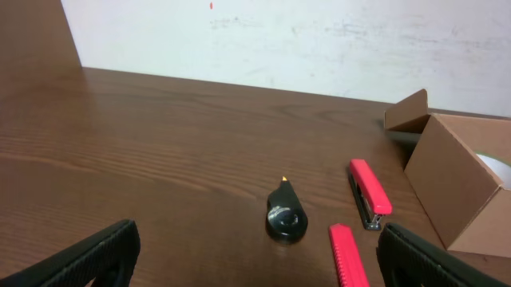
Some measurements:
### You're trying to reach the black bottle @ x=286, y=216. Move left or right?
Right

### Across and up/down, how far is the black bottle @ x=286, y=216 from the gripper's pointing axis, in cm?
Right by 3.2 cm, down by 12.0 cm

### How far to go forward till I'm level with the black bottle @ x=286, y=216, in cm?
14.5 cm

